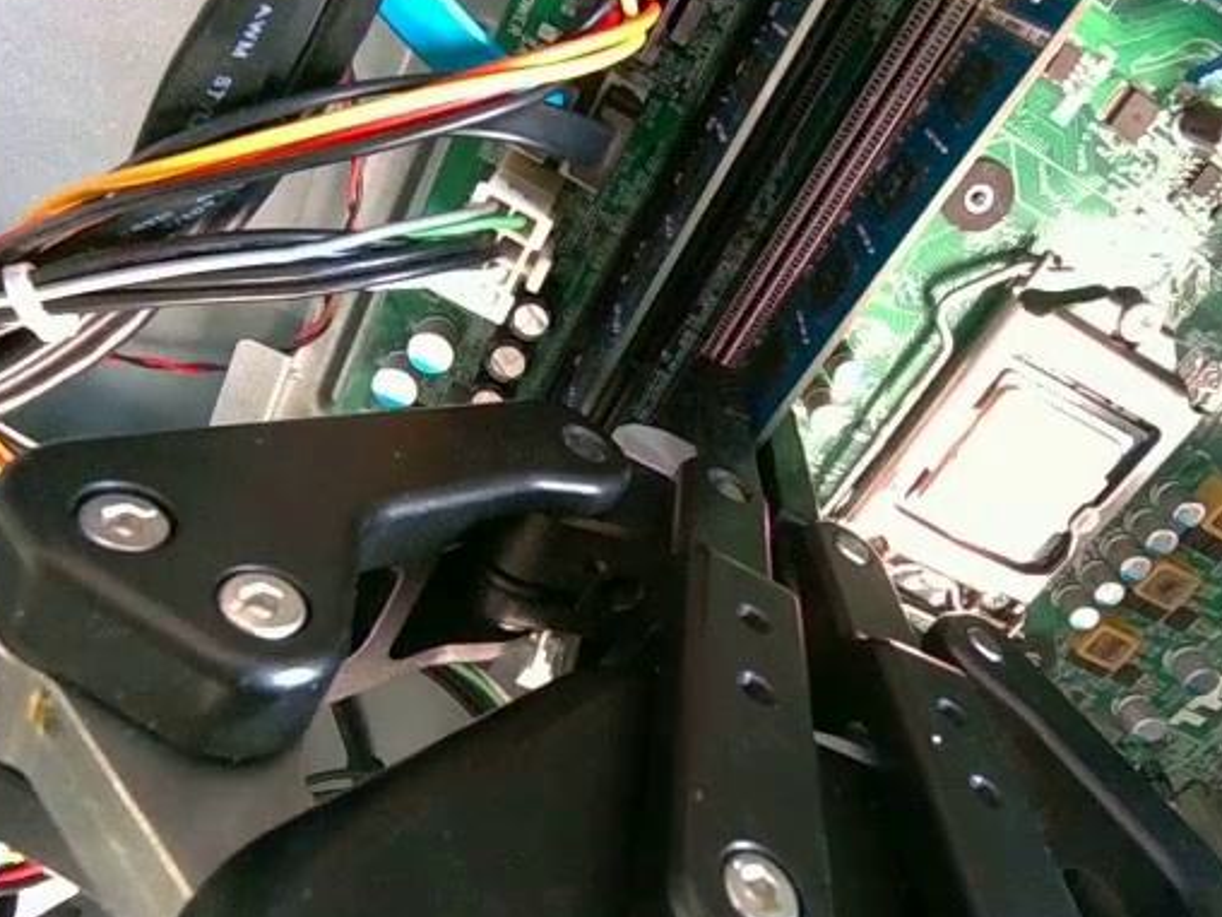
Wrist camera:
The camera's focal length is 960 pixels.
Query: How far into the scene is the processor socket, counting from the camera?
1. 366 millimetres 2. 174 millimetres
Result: 2
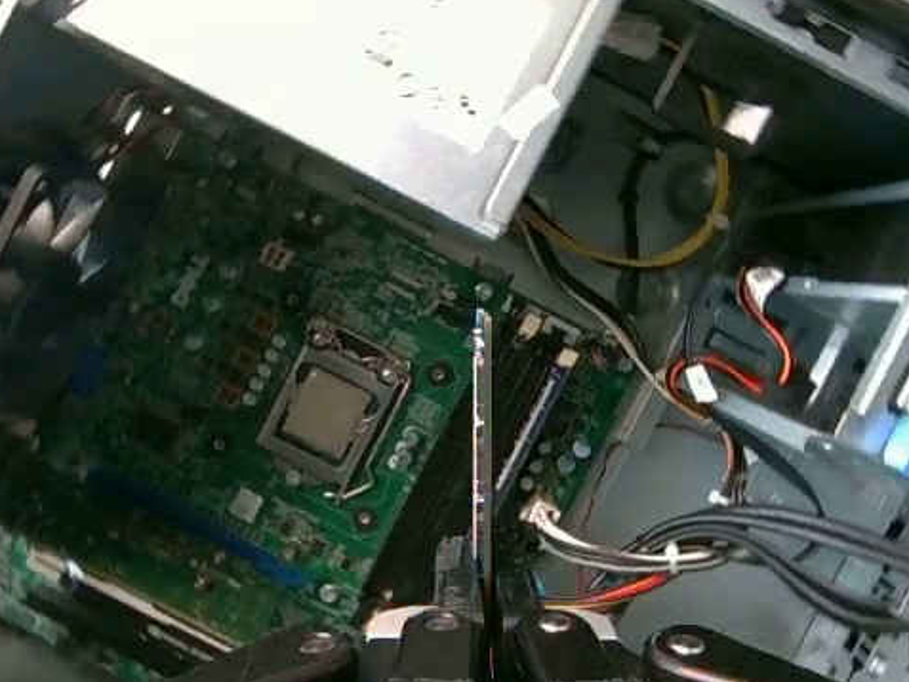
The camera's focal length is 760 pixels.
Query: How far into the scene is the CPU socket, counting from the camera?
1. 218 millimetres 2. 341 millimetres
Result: 2
